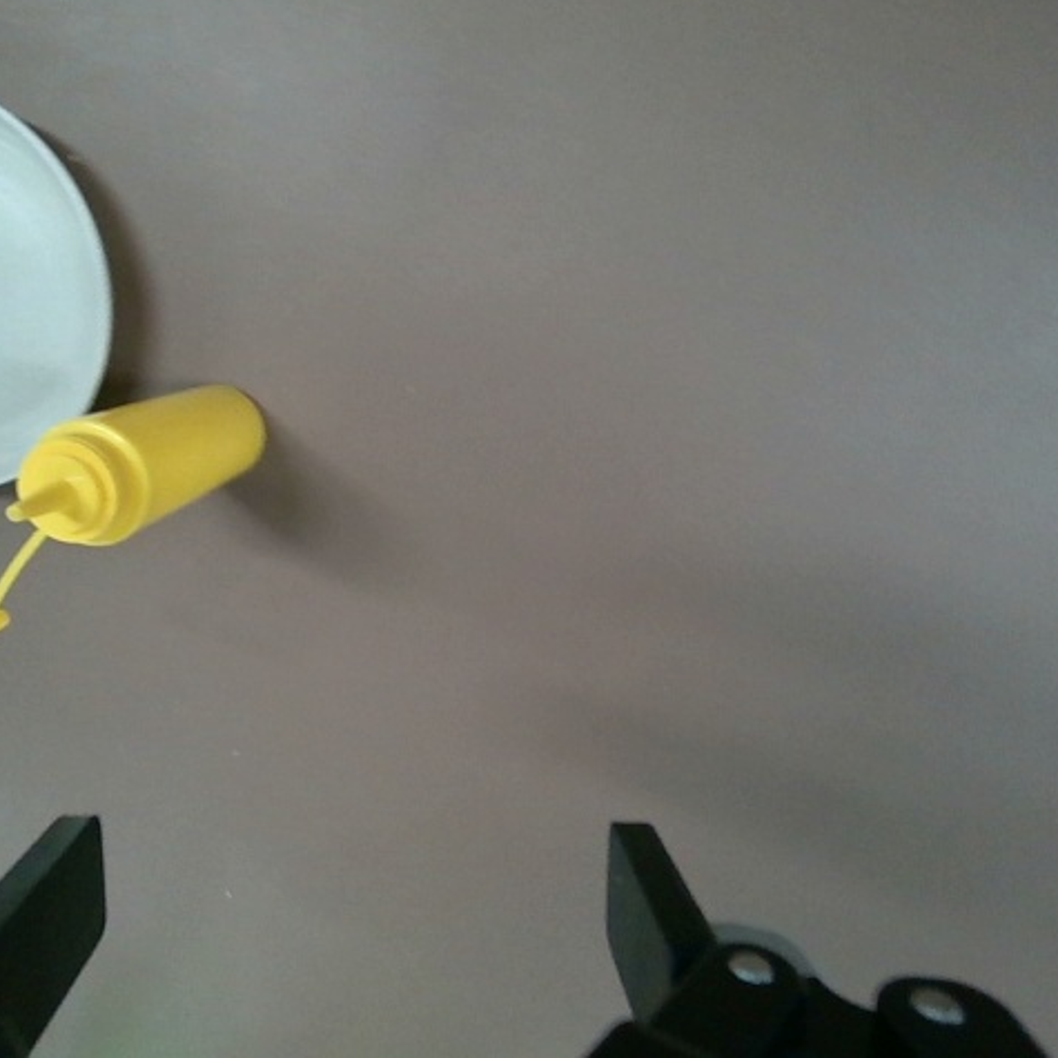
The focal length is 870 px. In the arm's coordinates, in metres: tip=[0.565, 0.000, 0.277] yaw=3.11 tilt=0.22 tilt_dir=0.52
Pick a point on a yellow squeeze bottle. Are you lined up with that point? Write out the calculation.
Yellow squeeze bottle: pixel (114, 468)
Where the gripper would land: (494, 523)
Error right in the picture ≈ -0.121 m
Error up in the picture ≈ 0.047 m
Picture right, in the arm's axes = (cos(yaw), sin(yaw)) = (cos(3.11), sin(3.11)) = (-1.000, 0.032)
Picture up, in the arm's axes = (-sin(yaw), cos(yaw)) = (-0.032, -1.000)
Move = error right * picture right + error up * picture up = -0.121 * (-1.000, 0.032) + 0.047 * (-0.032, -1.000) = (0.119, -0.051) m
New position = tip + move = (0.565, 0.000) + (0.119, -0.051) = (0.684, -0.051) m
Distance to move = sqrt(0.119^2 + (-0.051)^2) = 0.129 m
Lined up (within 0.02 m)? 0.129 >= 0.02, so no
